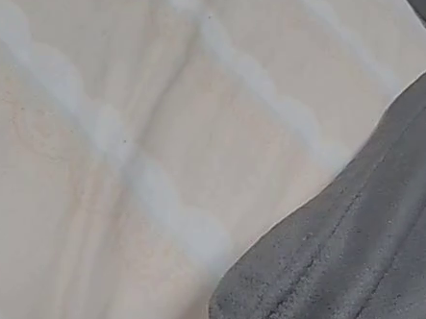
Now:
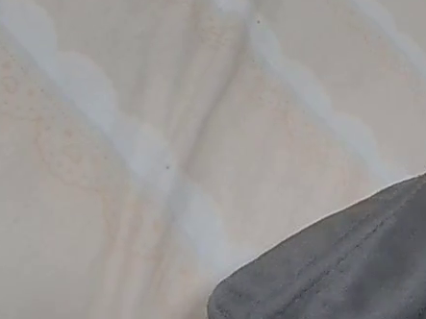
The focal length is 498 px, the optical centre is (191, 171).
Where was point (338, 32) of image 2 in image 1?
[283, 25]
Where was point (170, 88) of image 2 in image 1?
[129, 75]
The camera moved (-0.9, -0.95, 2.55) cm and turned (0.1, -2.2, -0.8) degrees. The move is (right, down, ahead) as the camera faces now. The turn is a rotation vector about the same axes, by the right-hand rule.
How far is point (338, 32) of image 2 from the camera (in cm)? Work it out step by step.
Match in image 1: (283, 25)
Lens distortion: too large to triangulate
Estimated depth ≈ 21.1 cm
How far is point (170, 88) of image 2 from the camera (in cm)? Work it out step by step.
Match in image 1: (129, 75)
Lens distortion: small
With the camera's turn undone = (129, 75) rotated by (-0.1, 2.2, 0.8) degrees = (150, 76)
Parallax in x = 150 - 170 = -20 px
Pixels from centre = 150 - 191 = -41 px
Depth = (focal length * move right - pixels from centre * move ahead) / parallax = (498 * (-0.9) - (-41) * 2.55) / (-20) = (-448.2 - (-104.55)) / (-20) = -343.65 / (-20) = 17.2 cm
